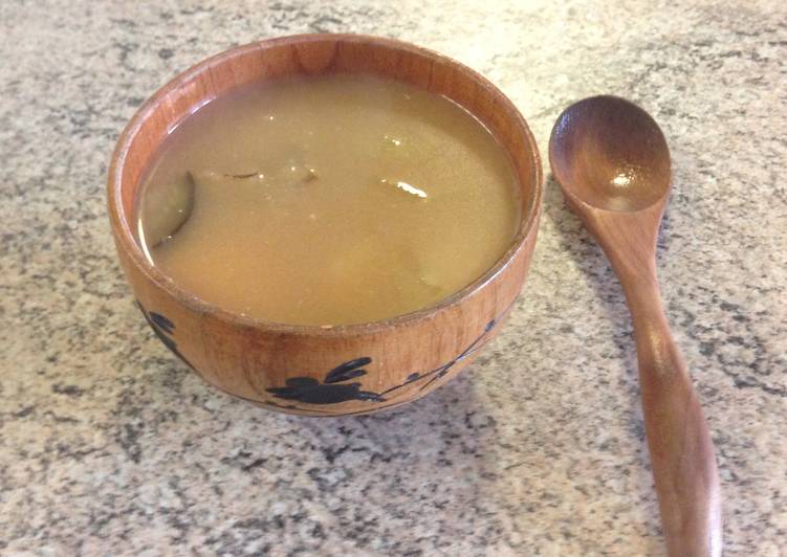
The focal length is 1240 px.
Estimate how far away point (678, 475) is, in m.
0.329
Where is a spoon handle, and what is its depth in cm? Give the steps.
Pixel: (673, 426)
Edge pixels: (639, 269), (702, 554)
Apparent size = sqrt((702 - 639)^2 + (554 - 269)^2) = 292 px
Real size ≈ 7.9 cm
Distance = focal length * real size / apparent size = 1240 * 7.9 / 292 = 33.5 cm
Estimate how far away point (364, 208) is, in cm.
34.3
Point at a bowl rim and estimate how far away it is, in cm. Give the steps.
Pixel: (311, 329)
Edge pixels: (107, 197), (541, 187)
Apparent size = sqrt((541 - 107)^2 + (197 - 187)^2) = 434 px
Real size ≈ 10.8 cm
Distance = focal length * real size / apparent size = 1240 * 10.8 / 434 = 30.9 cm
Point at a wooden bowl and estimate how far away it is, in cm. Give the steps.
Pixel: (318, 349)
Edge pixels: (214, 57), (412, 399)
Apparent size = sqrt((412 - 214)^2 + (399 - 57)^2) = 395 px
Real size ≈ 9.9 cm
Distance = focal length * real size / apparent size = 1240 * 9.9 / 395 = 31.1 cm
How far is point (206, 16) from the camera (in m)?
0.507
